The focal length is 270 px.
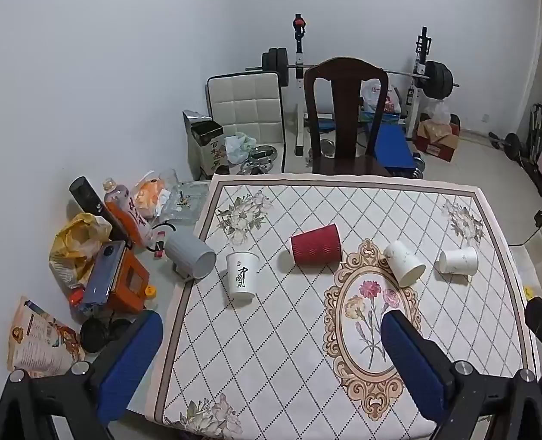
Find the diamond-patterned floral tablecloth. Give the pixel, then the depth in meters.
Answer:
[289, 352], 0.463 meters

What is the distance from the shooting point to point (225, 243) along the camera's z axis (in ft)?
2.141

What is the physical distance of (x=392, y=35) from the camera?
163.0cm

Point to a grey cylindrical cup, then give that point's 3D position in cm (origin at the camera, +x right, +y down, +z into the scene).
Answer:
(192,258), at (-16.8, 8.1, 54.2)

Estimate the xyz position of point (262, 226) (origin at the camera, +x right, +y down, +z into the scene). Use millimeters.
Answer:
(-22, 15, 677)

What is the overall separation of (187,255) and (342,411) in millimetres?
447

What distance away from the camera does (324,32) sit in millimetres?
1716

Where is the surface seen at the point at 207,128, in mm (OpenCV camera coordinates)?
(-286, -420, 1132)

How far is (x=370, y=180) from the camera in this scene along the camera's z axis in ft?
2.479

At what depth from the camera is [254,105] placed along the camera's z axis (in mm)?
1344

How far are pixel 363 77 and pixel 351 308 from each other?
1.077m

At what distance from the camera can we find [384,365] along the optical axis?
1.374 ft

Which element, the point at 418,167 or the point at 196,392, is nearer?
the point at 196,392

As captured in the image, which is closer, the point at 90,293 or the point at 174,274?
the point at 90,293

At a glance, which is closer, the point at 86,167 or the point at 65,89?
the point at 65,89

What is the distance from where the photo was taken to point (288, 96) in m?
2.229

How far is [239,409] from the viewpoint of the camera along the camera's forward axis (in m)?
0.393

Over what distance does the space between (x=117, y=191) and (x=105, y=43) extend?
48.2 cm

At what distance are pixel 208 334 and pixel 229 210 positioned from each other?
34.7cm
